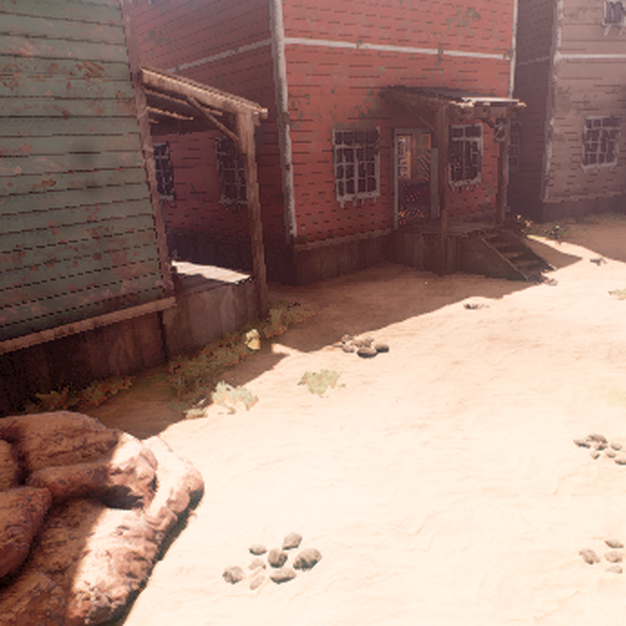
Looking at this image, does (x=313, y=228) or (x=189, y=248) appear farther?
(x=189, y=248)

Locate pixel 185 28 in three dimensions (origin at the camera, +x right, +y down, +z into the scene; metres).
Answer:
(-3.00, -6.65, 14.37)

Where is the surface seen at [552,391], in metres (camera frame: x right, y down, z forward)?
(3.00, 1.01, 7.14)

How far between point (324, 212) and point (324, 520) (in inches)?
367

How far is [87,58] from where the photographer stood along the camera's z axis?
760cm

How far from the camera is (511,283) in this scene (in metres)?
12.4

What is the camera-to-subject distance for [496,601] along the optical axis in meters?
3.82

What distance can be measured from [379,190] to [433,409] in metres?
8.39

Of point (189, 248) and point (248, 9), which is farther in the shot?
point (189, 248)

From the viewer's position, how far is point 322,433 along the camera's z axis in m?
6.56

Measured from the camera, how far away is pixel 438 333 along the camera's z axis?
9.45 m

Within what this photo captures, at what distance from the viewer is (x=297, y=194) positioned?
12744 mm

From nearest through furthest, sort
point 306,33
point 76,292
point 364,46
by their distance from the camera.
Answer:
point 76,292
point 306,33
point 364,46

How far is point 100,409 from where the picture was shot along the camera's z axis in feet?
24.8

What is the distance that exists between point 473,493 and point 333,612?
1.99 m

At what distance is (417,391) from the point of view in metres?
7.39

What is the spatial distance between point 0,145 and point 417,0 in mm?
10644

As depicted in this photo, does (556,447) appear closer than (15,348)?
Yes

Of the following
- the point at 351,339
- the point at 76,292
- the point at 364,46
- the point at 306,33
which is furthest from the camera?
the point at 364,46

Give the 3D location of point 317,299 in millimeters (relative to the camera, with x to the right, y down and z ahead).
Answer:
(97, -233, 12028)

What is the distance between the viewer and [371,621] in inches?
145

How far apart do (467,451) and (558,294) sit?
6.47m

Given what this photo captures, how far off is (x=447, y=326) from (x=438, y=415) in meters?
3.25
